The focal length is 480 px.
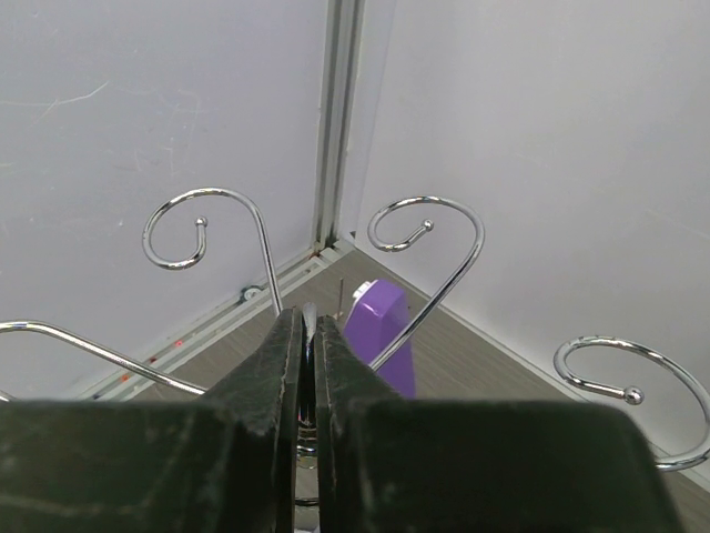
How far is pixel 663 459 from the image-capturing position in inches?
20.34

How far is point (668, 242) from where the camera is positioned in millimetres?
454

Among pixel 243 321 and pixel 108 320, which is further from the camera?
pixel 243 321

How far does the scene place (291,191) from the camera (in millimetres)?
662

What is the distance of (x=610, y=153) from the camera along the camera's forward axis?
1.482ft

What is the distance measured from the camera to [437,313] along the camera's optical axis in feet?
2.153

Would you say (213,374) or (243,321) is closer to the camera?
(213,374)

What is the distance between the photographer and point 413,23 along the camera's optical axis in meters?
0.516

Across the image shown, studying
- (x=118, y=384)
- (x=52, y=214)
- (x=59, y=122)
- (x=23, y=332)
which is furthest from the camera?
(x=118, y=384)

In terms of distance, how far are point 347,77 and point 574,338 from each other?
40.5 cm

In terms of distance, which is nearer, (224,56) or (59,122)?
(59,122)

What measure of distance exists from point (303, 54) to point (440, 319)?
37.0 cm

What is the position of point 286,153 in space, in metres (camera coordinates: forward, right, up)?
(0.612, -0.089, 0.145)

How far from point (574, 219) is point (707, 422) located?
0.764ft

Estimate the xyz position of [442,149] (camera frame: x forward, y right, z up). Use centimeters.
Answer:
(56.4, 9.9, 13.6)

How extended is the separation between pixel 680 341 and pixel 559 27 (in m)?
0.319

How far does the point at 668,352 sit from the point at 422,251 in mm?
294

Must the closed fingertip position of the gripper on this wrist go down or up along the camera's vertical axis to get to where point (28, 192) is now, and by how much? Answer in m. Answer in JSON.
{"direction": "up", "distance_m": 0.080}

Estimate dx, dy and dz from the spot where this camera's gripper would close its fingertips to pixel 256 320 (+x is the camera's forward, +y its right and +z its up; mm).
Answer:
(455, -111, -51)

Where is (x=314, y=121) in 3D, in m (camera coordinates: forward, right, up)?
(0.621, -0.054, 0.188)

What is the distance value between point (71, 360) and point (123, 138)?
26.3cm

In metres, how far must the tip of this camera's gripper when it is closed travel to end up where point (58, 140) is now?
0.350

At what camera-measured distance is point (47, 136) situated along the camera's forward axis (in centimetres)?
37.0

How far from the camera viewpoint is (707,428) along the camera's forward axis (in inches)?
19.44

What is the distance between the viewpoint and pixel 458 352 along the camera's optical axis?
2.002ft

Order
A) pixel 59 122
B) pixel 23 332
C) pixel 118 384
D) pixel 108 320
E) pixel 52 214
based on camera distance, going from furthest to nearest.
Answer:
pixel 118 384
pixel 108 320
pixel 23 332
pixel 52 214
pixel 59 122

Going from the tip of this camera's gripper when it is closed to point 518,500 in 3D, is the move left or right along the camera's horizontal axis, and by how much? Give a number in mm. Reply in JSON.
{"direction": "right", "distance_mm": 25}
